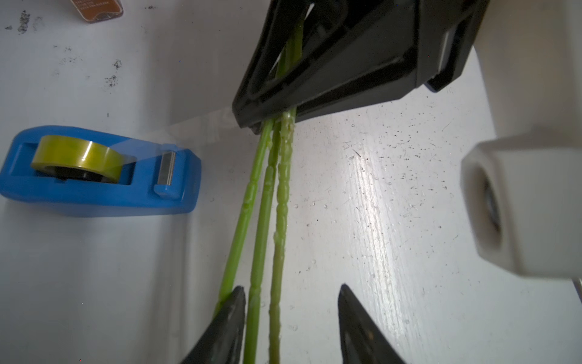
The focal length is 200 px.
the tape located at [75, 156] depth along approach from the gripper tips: 6.4 cm.
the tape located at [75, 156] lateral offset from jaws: 14.1 cm to the left.
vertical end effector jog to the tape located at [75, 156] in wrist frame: 4.0 cm up.
